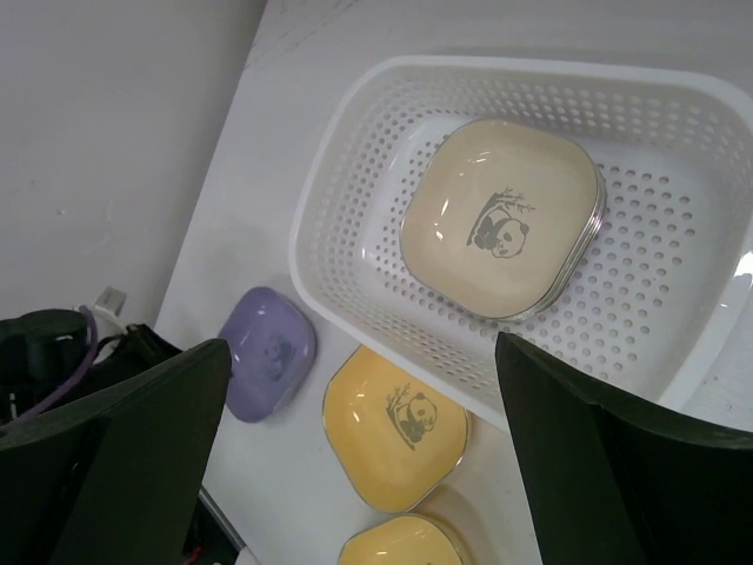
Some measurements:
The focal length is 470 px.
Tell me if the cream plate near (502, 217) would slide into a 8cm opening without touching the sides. no
